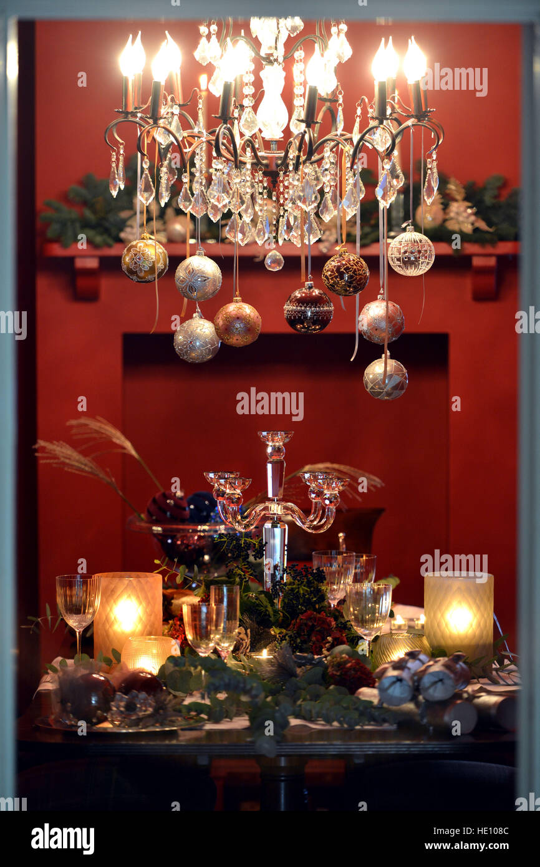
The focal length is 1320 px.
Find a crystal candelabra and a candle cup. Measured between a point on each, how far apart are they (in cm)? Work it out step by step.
Crystal candelabra: pixel (275, 504), depth: about 240.4 cm
Candle cup: pixel (459, 613), depth: about 226.3 cm
Difference across the image: about 36.1 cm
Depth difference = 240.4 - 226.3 = 14.1 cm
Total distance = sqrt(difference across the image^2 + depth difference^2) = sqrt(36.1^2 + 14.1^2) = 38.8 cm
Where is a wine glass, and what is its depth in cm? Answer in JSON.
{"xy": [78, 600], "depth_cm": 226.0}
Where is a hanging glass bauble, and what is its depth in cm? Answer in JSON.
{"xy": [197, 277], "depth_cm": 253.1}
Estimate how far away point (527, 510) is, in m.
1.64
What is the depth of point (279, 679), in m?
2.12
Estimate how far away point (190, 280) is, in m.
2.53
